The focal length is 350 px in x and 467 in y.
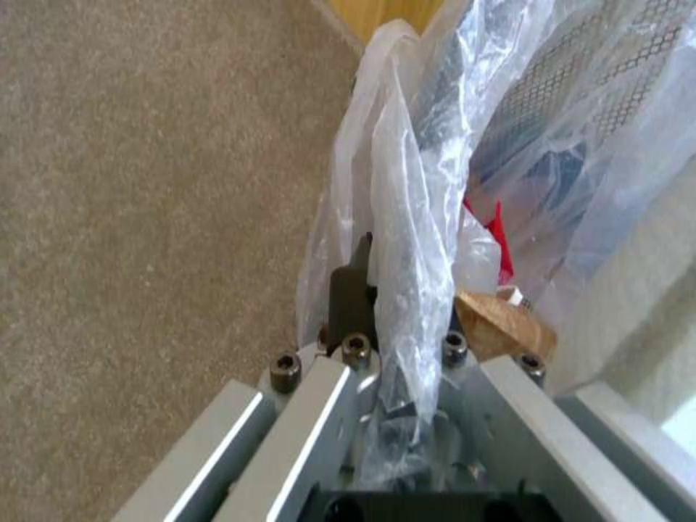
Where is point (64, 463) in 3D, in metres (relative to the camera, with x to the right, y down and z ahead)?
(-0.249, 0.133, 0.309)

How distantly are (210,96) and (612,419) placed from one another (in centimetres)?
48.1

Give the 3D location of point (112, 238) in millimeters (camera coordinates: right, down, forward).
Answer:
(-251, -19, 376)

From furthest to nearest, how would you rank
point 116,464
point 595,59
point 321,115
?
point 321,115 → point 116,464 → point 595,59

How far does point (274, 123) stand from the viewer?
17.99 inches

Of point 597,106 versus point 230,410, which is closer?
point 230,410

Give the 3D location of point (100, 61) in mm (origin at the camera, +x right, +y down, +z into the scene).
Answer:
(-310, -190, 441)

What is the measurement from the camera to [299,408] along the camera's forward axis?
0.080 metres

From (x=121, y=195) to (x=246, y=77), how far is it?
19.1 cm

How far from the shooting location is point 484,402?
91 mm

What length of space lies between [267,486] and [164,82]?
48.4 cm

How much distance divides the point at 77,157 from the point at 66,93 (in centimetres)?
7.4

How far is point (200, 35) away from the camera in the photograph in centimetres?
47.8

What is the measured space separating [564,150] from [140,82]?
470 mm

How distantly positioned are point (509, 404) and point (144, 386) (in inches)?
13.83

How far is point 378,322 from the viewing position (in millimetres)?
115

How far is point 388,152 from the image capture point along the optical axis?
112 mm

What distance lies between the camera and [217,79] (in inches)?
18.19

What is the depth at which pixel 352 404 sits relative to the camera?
3.76 inches

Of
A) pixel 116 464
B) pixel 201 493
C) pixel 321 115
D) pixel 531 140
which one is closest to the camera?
pixel 201 493

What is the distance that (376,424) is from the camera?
0.348 feet

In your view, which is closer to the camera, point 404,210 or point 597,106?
point 404,210
